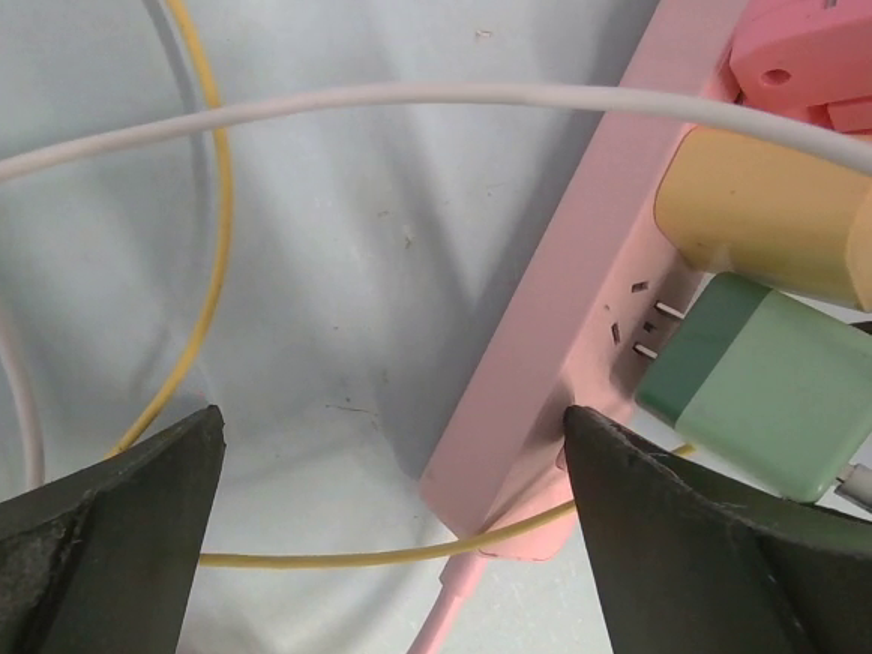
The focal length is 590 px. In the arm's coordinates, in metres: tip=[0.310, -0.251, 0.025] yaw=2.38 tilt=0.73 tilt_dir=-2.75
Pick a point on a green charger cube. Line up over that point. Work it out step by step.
Green charger cube: at (760, 378)
Going straight down, the gripper lands at: (362, 389)
Offset right in the picture ≈ 0.067 m
Offset up in the picture ≈ 0.014 m
Picture right, in the arm's axes = (cos(yaw), sin(yaw)) = (cos(2.38), sin(2.38)) = (-0.724, 0.690)
Picture up, in the arm's axes = (-sin(yaw), cos(yaw)) = (-0.690, -0.724)
Move = offset right * picture right + offset up * picture up = 0.067 * (-0.724, 0.690) + 0.014 * (-0.690, -0.724) = (-0.058, 0.036) m
New position = tip + move = (0.310, -0.251) + (-0.058, 0.036) = (0.252, -0.215) m
Length of the move = sqrt((-0.058)^2 + 0.036^2) = 0.068 m
Lined up to begin with (within 0.02 m)? 0.068 >= 0.02, so no
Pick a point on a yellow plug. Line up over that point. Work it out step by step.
Yellow plug: at (763, 210)
Going straight down, the gripper lands at: (362, 389)
Offset right in the picture ≈ 0.064 m
Offset up in the picture ≈ 0.049 m
Picture right, in the arm's axes = (cos(yaw), sin(yaw)) = (cos(2.38), sin(2.38)) = (-0.724, 0.690)
Picture up, in the arm's axes = (-sin(yaw), cos(yaw)) = (-0.690, -0.724)
Move = offset right * picture right + offset up * picture up = 0.064 * (-0.724, 0.690) + 0.049 * (-0.690, -0.724) = (-0.080, 0.009) m
New position = tip + move = (0.310, -0.251) + (-0.080, 0.009) = (0.230, -0.242) m
Length of the move = sqrt((-0.080)^2 + 0.009^2) = 0.081 m
Lined up to begin with (within 0.02 m)? 0.081 >= 0.02, so no
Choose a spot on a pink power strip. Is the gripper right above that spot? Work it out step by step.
Pink power strip: at (599, 270)
Going straight down, the gripper lands at: (362, 389)
Offset right in the picture ≈ 0.047 m
Offset up in the picture ≈ 0.035 m
Picture right, in the arm's axes = (cos(yaw), sin(yaw)) = (cos(2.38), sin(2.38)) = (-0.724, 0.690)
Picture up, in the arm's axes = (-sin(yaw), cos(yaw)) = (-0.690, -0.724)
Move = offset right * picture right + offset up * picture up = 0.047 * (-0.724, 0.690) + 0.035 * (-0.690, -0.724) = (-0.058, 0.007) m
New position = tip + move = (0.310, -0.251) + (-0.058, 0.007) = (0.252, -0.244) m
Length of the move = sqrt((-0.058)^2 + 0.007^2) = 0.058 m
Lined up (within 0.02 m)? 0.058 >= 0.02, so no
